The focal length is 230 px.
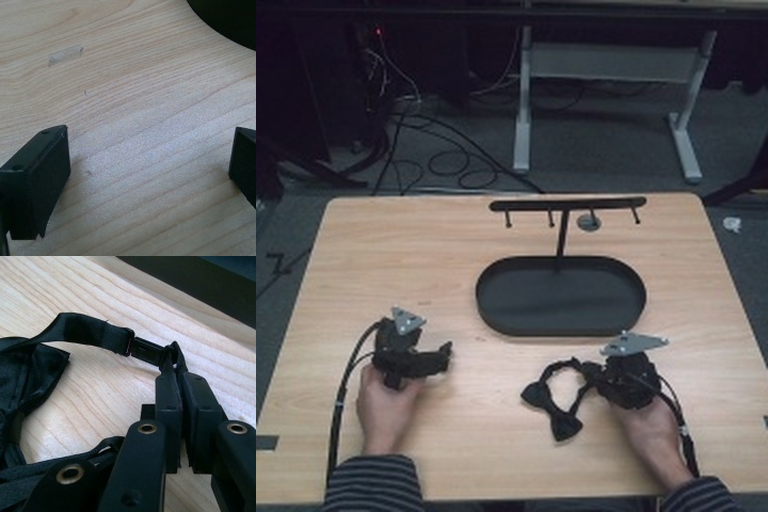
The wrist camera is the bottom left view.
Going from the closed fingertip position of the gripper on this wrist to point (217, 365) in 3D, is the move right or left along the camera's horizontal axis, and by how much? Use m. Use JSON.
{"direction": "right", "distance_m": 0.024}

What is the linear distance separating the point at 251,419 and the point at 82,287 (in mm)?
139

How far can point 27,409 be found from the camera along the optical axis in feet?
0.416

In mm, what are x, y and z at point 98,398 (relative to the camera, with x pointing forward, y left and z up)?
(124, 15, -8)

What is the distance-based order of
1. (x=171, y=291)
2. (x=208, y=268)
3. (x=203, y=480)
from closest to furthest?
(x=203, y=480) → (x=208, y=268) → (x=171, y=291)

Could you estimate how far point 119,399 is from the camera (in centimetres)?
12.1

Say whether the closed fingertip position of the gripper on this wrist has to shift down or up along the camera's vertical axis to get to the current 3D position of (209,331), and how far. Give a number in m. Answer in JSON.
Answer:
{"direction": "up", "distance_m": 0.037}

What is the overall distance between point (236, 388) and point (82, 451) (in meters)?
0.081

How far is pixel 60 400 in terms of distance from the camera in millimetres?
128

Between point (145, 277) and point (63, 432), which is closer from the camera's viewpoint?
point (63, 432)

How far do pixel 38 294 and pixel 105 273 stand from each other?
0.159ft

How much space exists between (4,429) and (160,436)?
0.229 feet

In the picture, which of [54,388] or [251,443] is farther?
[54,388]

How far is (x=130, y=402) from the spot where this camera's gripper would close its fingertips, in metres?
0.024

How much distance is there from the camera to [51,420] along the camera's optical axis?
12.4 centimetres

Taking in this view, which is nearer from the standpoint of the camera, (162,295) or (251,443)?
(251,443)

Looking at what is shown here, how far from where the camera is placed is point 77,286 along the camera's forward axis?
168 mm

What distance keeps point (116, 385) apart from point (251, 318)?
0.082 metres

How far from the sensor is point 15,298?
17.4 centimetres

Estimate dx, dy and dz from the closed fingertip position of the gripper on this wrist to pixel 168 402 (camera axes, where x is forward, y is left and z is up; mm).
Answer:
(-34, 11, 0)

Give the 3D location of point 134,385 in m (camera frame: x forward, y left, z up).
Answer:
(0.123, -0.003, -0.001)

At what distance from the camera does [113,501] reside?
0.046 metres

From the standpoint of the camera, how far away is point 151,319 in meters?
0.142

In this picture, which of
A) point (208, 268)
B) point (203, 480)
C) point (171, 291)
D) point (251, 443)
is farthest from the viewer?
point (171, 291)

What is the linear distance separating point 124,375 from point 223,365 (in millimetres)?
54

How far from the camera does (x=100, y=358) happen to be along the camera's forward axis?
135 millimetres

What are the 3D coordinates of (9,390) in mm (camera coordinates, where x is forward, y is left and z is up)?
(128, 60, -3)
